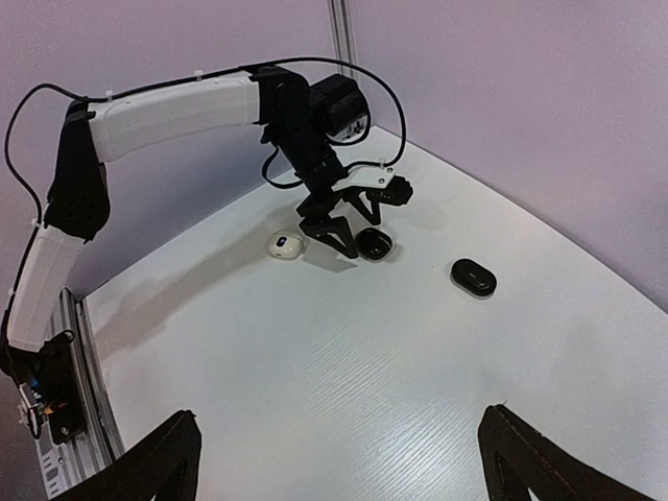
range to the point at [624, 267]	16.5 inches.
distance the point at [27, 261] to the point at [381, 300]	17.4 inches.
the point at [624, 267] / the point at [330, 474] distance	19.8 inches.
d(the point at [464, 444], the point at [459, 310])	6.8 inches.
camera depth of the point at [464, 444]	12.9 inches.
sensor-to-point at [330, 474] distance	13.0 inches.
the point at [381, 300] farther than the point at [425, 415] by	4.3 inches.
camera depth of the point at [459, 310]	17.3 inches.
